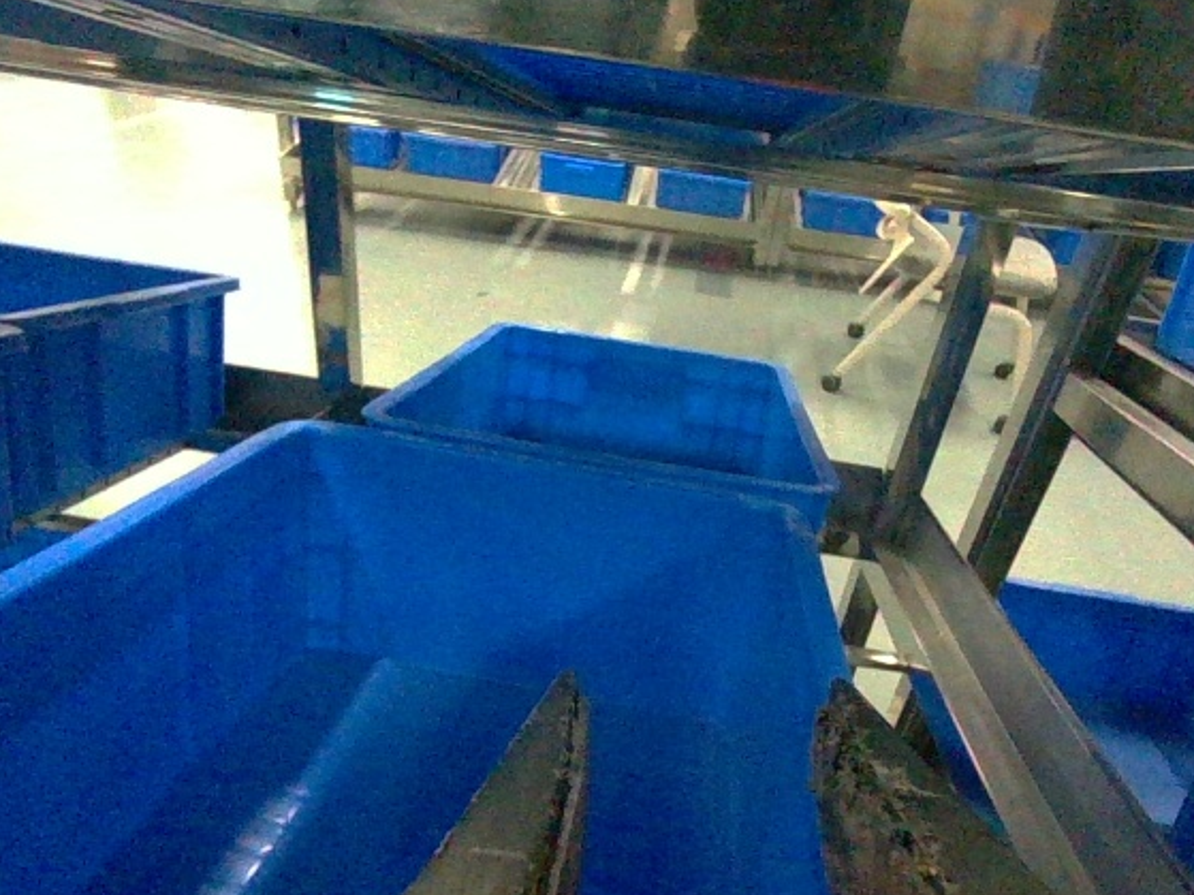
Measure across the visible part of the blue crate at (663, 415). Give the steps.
Actual span: about 34.2 cm
Endpoints: (439, 363), (825, 454)
Apparent span = sqrt((825 - 439)^2 + (454 - 363)^2) = 397 px
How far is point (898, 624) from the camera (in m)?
0.864
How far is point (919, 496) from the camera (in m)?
0.957
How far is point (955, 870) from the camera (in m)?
0.069
